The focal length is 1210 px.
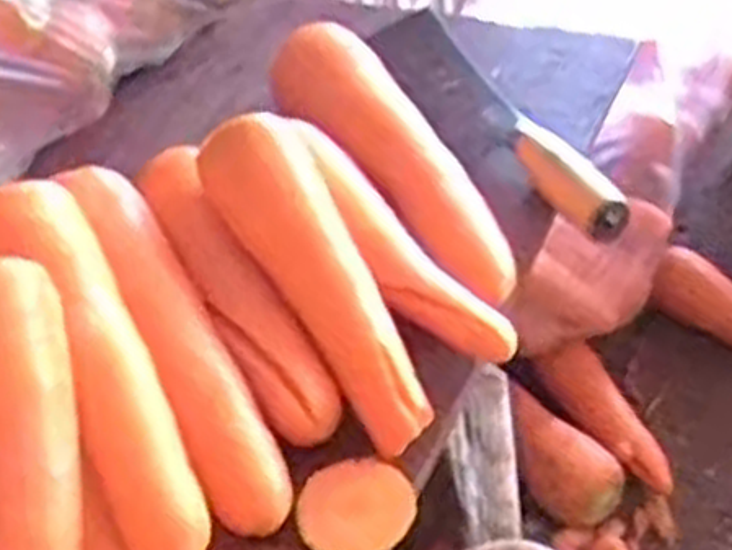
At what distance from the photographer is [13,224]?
57.5 cm

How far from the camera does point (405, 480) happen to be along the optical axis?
1.809ft

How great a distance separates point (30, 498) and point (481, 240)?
0.838ft

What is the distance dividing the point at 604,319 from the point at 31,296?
54.7cm

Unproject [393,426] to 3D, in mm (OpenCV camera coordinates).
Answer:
(13, 70, 560)

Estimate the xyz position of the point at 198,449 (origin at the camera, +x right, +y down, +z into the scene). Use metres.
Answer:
(-0.075, 0.079, 0.553)

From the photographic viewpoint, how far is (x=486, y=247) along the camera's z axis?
0.625 m

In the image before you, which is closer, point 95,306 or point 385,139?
point 95,306

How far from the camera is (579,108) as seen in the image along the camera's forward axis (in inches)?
29.13

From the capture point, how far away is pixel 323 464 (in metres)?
0.569

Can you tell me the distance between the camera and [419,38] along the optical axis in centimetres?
80.1

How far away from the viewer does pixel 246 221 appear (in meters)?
0.612

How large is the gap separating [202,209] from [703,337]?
0.545 m

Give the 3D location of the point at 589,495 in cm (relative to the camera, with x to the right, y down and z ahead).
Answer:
(16.9, 16.7, 90.4)

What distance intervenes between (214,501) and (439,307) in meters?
0.144

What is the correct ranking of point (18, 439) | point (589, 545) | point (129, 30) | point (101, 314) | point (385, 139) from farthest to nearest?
point (589, 545)
point (129, 30)
point (385, 139)
point (101, 314)
point (18, 439)

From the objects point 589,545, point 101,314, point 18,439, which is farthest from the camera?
point 589,545

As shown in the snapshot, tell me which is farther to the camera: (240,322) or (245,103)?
(245,103)

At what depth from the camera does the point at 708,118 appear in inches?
43.58

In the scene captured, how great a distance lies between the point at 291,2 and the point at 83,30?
199mm

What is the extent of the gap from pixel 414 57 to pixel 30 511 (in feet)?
1.343

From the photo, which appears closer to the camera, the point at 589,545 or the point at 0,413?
the point at 0,413

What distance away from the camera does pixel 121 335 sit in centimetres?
56.0
